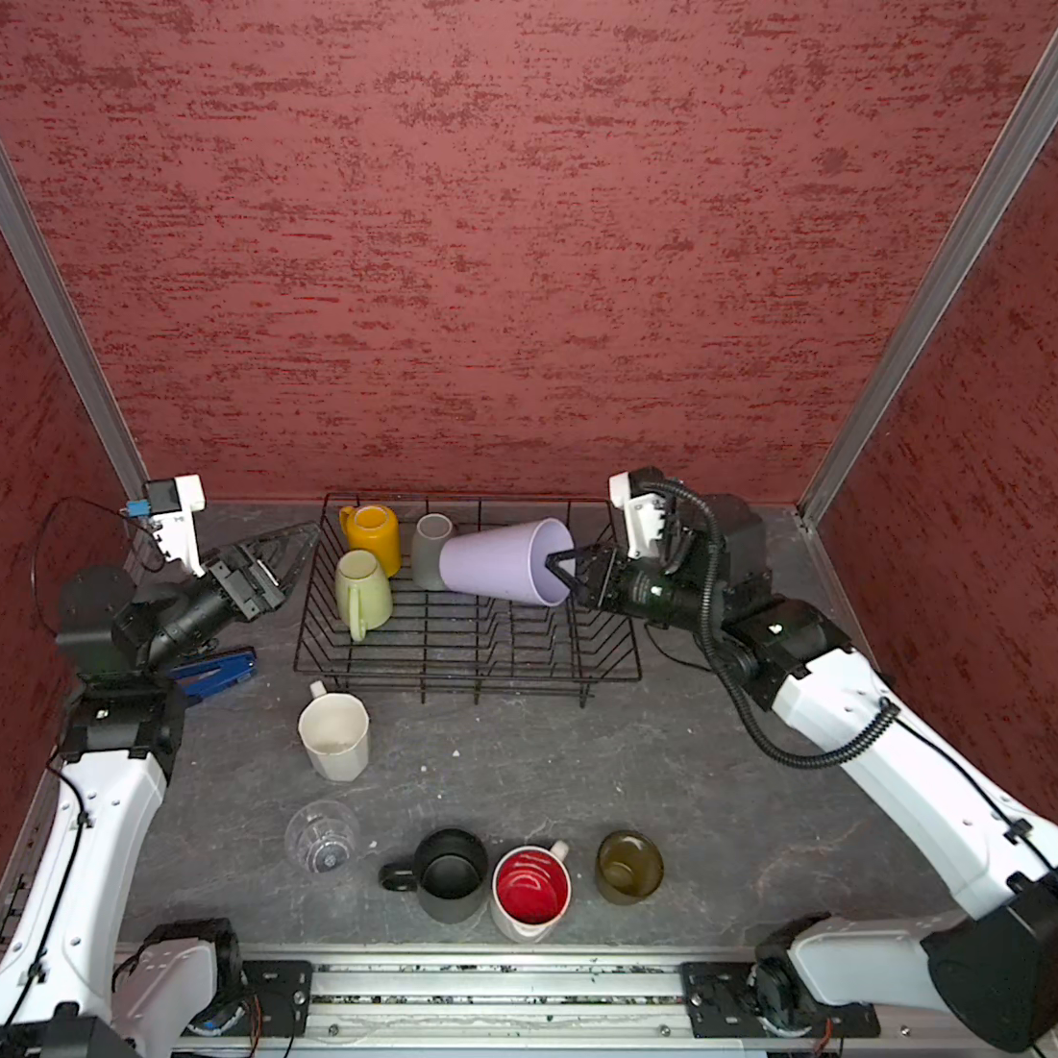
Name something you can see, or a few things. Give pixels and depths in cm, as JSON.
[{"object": "red inside white mug", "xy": [533, 883], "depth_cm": 82.0}, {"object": "black mug", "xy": [448, 869], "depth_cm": 83.4}, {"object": "cream white mug", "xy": [333, 727], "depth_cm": 90.2}, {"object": "clear glass cup", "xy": [322, 834], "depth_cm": 86.2}, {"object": "olive green glass cup", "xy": [630, 869], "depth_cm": 84.1}]
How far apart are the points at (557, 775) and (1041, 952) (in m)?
0.56
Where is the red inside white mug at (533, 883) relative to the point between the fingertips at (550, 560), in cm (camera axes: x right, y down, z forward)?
-0.9, 37.9, 7.2
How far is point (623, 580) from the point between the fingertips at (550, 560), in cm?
10.6
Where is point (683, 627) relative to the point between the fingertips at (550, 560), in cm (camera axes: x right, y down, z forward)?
10.4, 6.3, -11.9
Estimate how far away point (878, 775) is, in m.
0.49
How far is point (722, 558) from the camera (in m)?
0.56
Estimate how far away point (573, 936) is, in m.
0.80
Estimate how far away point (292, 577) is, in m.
0.61
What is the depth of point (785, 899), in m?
0.83
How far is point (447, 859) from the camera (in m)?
0.84
